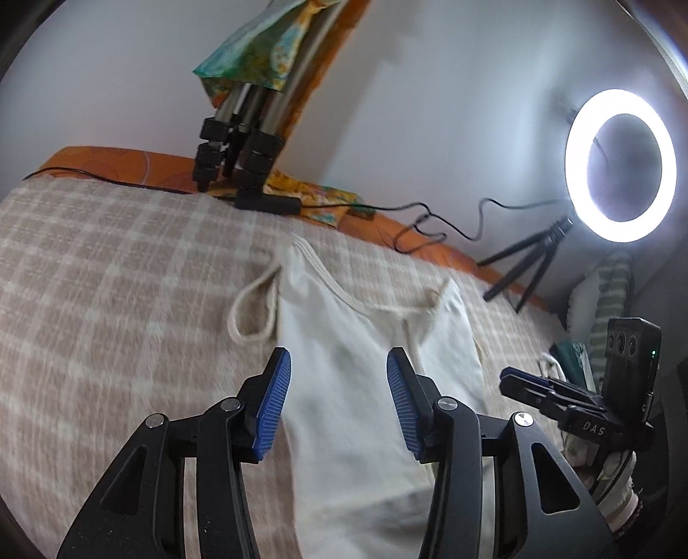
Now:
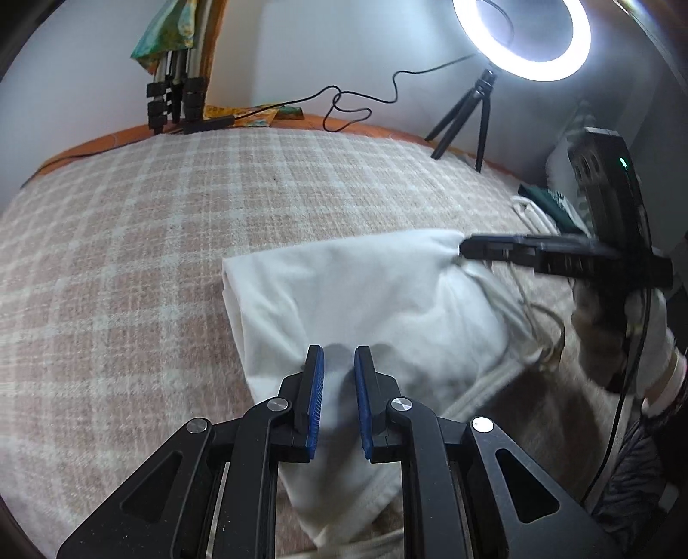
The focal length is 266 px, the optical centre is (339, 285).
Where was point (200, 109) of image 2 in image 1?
[262, 178]
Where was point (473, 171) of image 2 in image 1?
[514, 314]
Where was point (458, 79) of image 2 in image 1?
[531, 211]
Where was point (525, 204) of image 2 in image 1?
[551, 364]
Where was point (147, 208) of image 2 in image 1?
[183, 364]
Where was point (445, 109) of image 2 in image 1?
[507, 237]
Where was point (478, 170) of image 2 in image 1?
[517, 311]
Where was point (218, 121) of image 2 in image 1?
[280, 201]
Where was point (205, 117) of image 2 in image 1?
[265, 188]
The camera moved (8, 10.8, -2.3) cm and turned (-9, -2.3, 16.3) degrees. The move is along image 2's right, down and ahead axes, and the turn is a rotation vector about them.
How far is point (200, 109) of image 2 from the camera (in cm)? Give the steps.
In image 1: (262, 178)
Lens distortion: too large to triangulate
Depth ~ 25.2 cm
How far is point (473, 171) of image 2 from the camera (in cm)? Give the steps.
In image 1: (514, 314)
Lens distortion: too large to triangulate
Depth ~ 41.3 cm
